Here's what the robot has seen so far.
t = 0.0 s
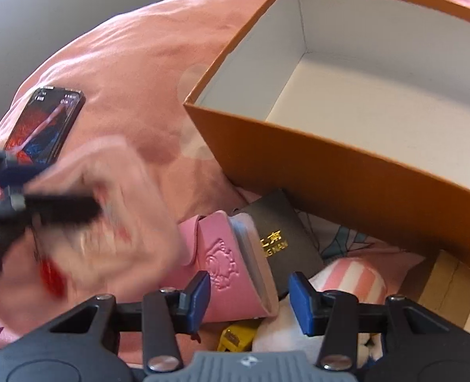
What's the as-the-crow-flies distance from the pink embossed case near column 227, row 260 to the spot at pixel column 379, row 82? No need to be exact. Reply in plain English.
11 inches or so.

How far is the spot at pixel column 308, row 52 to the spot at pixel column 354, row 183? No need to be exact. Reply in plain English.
About 10 inches.

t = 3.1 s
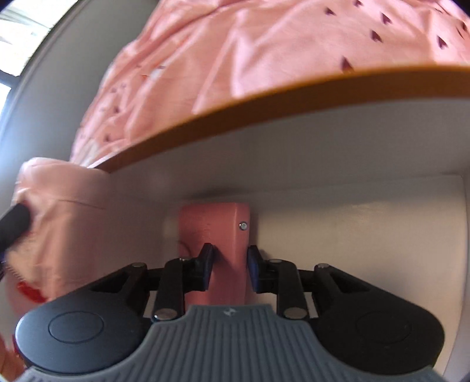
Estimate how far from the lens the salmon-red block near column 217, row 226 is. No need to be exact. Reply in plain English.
It's roughly 6 inches from the lens.

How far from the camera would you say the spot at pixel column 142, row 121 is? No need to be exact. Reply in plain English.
Around 10 inches.

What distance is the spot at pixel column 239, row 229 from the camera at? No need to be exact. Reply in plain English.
Roughly 5 inches from the viewpoint.

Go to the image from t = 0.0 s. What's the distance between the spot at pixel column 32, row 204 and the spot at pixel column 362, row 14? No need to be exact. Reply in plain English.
That's roughly 13 inches.

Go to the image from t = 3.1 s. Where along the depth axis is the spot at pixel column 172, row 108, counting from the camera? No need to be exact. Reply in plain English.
Maybe 9 inches.

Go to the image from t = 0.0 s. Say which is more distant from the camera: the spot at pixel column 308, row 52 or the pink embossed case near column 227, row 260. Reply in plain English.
The spot at pixel column 308, row 52 is the farther one.

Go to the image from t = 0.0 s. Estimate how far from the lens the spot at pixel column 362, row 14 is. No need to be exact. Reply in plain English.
About 10 inches.

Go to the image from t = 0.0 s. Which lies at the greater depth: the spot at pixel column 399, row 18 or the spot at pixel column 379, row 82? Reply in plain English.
Probably the spot at pixel column 379, row 82.

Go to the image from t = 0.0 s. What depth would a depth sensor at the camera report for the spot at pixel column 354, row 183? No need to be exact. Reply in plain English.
About 7 inches.

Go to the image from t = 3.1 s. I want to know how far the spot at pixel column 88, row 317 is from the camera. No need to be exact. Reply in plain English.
Looks like 2 inches.

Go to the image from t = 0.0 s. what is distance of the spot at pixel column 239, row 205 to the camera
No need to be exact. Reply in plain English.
Maybe 11 inches.

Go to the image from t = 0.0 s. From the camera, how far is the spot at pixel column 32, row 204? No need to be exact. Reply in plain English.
4 inches from the camera.

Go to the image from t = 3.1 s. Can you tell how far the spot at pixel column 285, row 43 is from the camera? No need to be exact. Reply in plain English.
It's 6 inches away.

